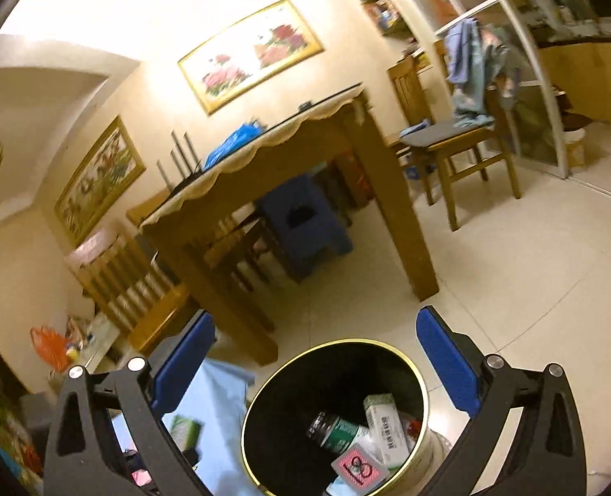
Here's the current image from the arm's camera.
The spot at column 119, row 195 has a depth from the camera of 2.158m.
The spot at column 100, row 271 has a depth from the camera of 0.938m.
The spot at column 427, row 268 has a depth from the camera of 0.806m.
